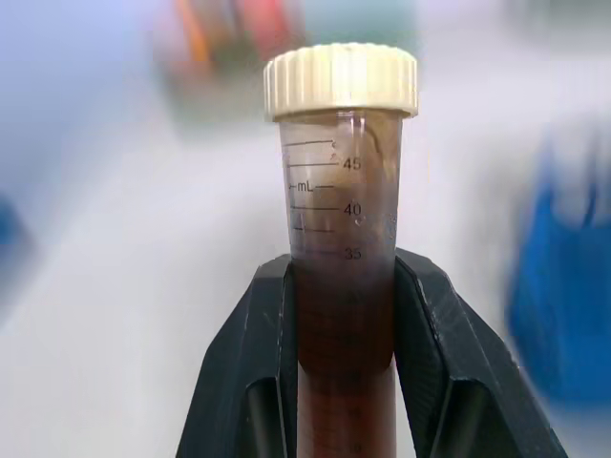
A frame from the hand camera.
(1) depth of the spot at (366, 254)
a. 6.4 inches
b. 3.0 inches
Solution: b. 3.0 inches
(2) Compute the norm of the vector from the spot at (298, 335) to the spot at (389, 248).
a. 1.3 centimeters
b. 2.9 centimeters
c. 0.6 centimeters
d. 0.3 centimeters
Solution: b. 2.9 centimeters
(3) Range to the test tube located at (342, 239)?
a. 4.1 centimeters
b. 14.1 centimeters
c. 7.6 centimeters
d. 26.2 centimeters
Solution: c. 7.6 centimeters
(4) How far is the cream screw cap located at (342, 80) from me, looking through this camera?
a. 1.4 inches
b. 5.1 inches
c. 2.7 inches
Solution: c. 2.7 inches
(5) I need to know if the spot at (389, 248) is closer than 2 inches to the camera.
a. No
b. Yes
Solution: a. No
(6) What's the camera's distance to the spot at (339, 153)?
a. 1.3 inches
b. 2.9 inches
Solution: b. 2.9 inches
